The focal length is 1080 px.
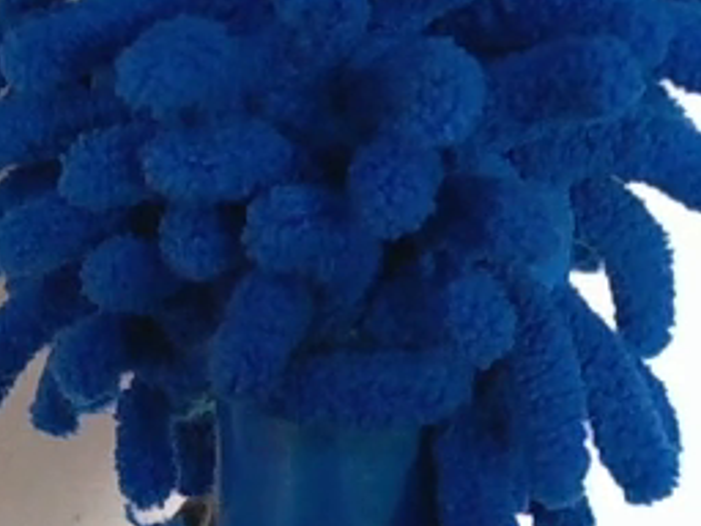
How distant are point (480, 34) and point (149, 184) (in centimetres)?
3.5

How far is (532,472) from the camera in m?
0.10

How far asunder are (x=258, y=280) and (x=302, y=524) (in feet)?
0.08

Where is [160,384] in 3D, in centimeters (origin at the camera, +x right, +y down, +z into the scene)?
(-2.1, 1.3, 11.5)

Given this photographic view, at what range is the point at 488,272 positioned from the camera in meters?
0.10

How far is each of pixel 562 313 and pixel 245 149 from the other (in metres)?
0.04

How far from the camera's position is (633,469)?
0.11 m

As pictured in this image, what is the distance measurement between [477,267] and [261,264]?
20 millimetres

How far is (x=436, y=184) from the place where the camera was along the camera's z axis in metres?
0.10

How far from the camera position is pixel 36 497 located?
0.775 ft

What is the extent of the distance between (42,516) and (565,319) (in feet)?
0.54

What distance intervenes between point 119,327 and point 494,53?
0.05 metres

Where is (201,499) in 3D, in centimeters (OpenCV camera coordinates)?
(-1.9, 3.0, 13.3)

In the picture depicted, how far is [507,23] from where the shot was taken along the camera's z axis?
0.10 metres

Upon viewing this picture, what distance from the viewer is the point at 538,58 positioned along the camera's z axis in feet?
0.33

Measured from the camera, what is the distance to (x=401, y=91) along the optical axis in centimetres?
9.8

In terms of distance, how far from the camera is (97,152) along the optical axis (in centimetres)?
10.5

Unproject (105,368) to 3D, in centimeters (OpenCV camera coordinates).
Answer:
(-2.6, 1.1, 11.1)
